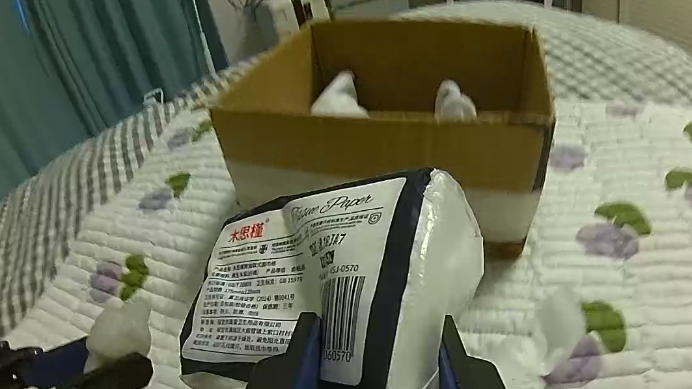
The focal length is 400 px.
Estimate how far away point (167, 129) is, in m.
0.462
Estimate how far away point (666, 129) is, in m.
0.325
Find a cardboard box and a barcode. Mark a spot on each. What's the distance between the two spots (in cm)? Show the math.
Cardboard box: pixel (280, 149), depth ≈ 24.1 cm
Barcode: pixel (342, 293), depth ≈ 11.6 cm
Difference across the image ≈ 8.2 cm
Depth difference = 24.1 - 11.6 = 12.5 cm
Distance = √(difference across the image² + depth difference²) = √(8.2² + 12.5²) = 14.9 cm
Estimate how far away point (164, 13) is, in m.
1.690
